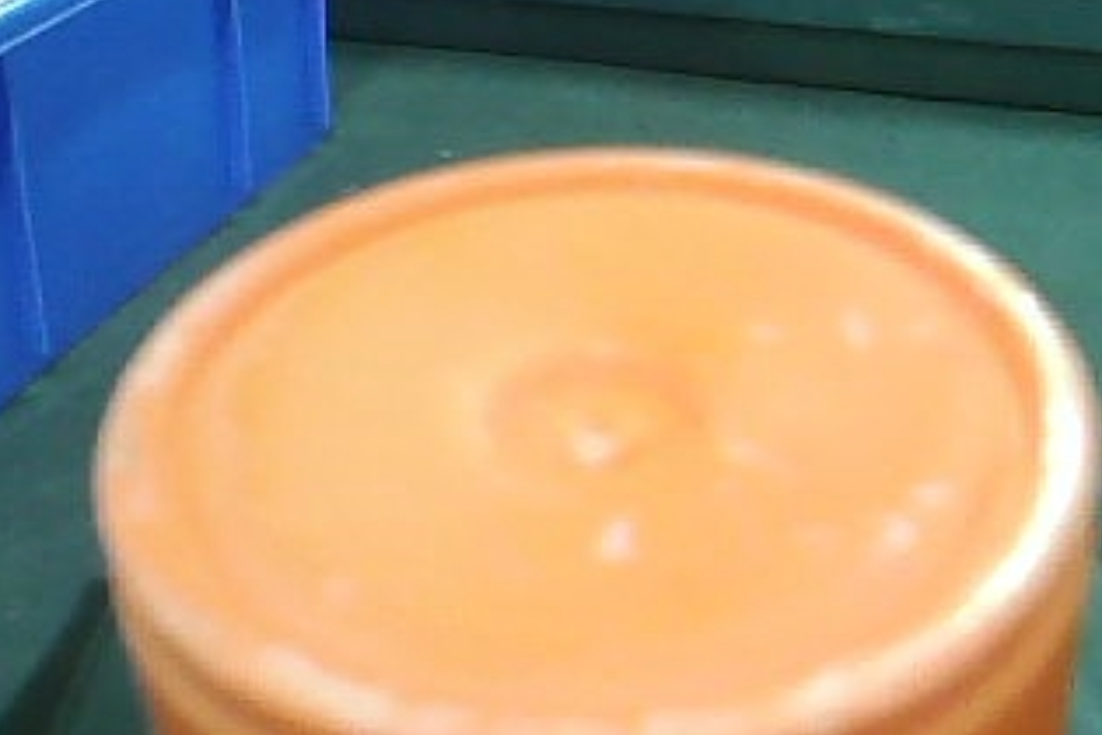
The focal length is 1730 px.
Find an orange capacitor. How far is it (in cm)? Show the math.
Position in the image: (596, 582)
Edges: (124, 628), (1079, 628)
Size in the image = 1079 - 124 = 955 px
True size ~ 4.5 cm
Depth = focal length * true size / size in the image = 1730 * 4.5 / 955 = 8.2 cm
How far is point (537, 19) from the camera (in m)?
1.141
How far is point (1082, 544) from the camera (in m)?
0.083
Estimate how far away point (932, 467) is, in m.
0.085
